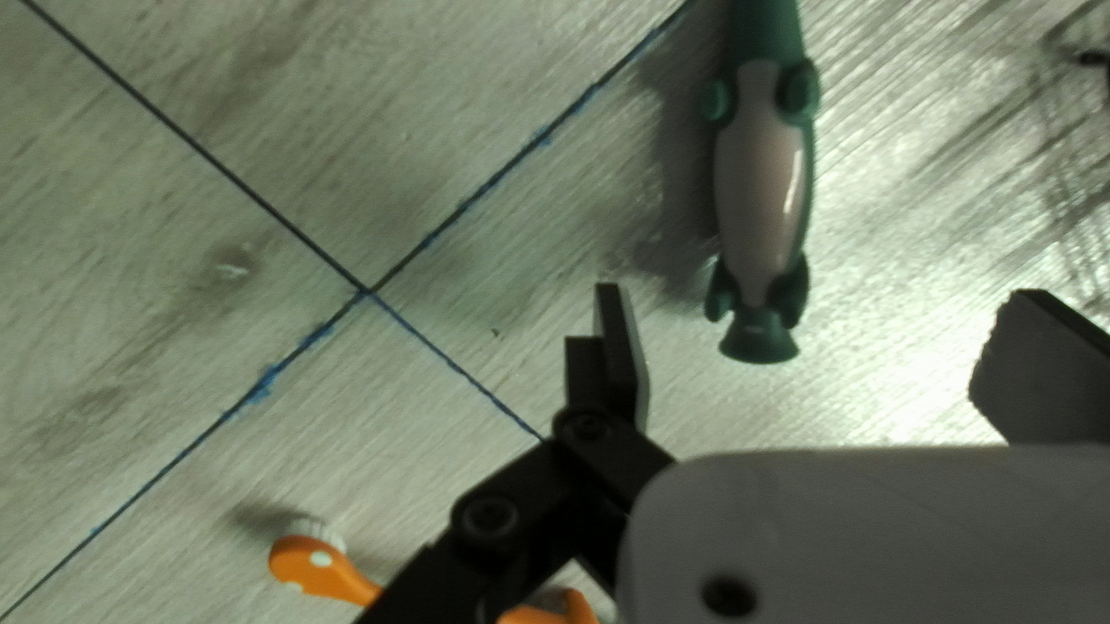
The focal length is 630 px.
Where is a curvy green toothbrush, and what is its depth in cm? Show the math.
Location: (761, 100)
Edge pixels: (714, 181), (813, 181)
Size in the image = 813 − 714 = 99 px
Physical size ≈ 2.4 cm
Distance from the camera = focal length × physical size / size in the image = 630 × 2.4 / 99 = 15.3 cm
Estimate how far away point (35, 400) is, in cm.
15.1
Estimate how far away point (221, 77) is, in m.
0.131
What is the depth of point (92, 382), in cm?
15.2
